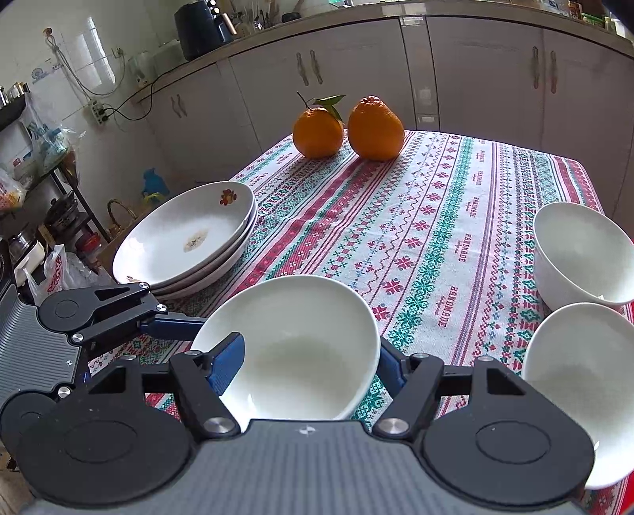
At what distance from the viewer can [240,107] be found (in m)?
1.189

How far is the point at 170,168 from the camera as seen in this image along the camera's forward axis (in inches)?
68.23

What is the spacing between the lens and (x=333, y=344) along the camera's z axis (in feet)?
0.517

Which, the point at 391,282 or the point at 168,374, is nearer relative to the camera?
the point at 168,374

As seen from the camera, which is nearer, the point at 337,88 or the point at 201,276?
the point at 201,276

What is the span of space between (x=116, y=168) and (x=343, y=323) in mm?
1839

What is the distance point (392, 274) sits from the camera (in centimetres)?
24.4

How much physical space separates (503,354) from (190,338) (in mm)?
212

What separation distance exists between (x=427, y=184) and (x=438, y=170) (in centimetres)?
4.3

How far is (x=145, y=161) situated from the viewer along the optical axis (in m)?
1.565

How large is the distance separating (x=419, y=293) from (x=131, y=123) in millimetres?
1903

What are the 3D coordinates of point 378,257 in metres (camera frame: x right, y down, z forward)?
(0.064, -0.013, 0.260)

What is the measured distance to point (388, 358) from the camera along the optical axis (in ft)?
0.378

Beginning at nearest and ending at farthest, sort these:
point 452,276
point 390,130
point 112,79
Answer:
point 452,276, point 390,130, point 112,79

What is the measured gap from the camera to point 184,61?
3.796 feet

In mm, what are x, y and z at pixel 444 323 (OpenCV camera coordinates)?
(100, 38, 197)

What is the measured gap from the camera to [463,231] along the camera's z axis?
258 millimetres

